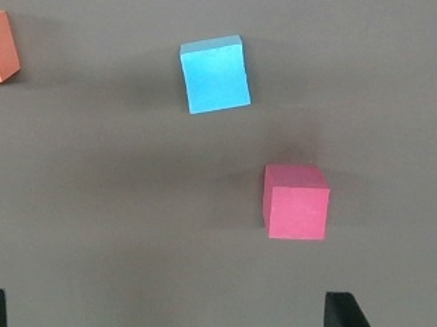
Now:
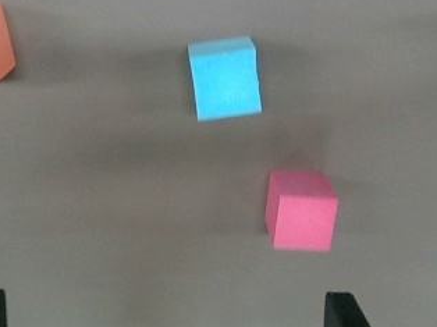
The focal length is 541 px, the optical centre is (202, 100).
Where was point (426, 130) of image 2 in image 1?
[417, 121]
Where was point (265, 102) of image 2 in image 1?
[255, 96]
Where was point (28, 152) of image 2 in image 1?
[34, 151]
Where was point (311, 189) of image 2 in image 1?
[303, 180]
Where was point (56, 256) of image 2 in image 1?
[63, 253]
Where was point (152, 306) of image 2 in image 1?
[156, 301]
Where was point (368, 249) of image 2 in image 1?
[366, 242]
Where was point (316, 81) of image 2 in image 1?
[306, 76]
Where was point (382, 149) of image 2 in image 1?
[374, 141]
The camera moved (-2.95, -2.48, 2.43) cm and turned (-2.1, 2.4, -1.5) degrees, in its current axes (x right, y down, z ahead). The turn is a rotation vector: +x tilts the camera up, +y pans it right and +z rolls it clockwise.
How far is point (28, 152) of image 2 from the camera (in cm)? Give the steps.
Same point in image 1: (34, 151)
Lens distortion: small
Corrected for the turn = (34, 151) rotated by (2.1, -2.4, 1.5) degrees = (8, 127)
Parallax in y = 127 - 152 = -25 px
Pixels from centre = 127 - 100 = 27 px
Depth = (focal length · move down - pixels from centre · move ahead) / parallax = (541 · (-2.48) - 27 · 2.43) / (-25) = (-1341.68 - 65.61) / (-25) = -1407.29 / (-25) = 56.3 cm
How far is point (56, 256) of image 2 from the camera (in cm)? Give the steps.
Same point in image 1: (63, 253)
Lens distortion: small
Corrected for the turn = (63, 253) rotated by (2.1, -2.4, 1.5) degrees = (36, 229)
Parallax in y = 229 - 256 = -27 px
Pixels from centre = 229 - 100 = 129 px
Depth = (focal length · move down - pixels from centre · move ahead) / parallax = (541 · (-2.48) - 129 · 2.43) / (-27) = (-1341.68 - 313.47) / (-27) = -1655.15 / (-27) = 61.3 cm
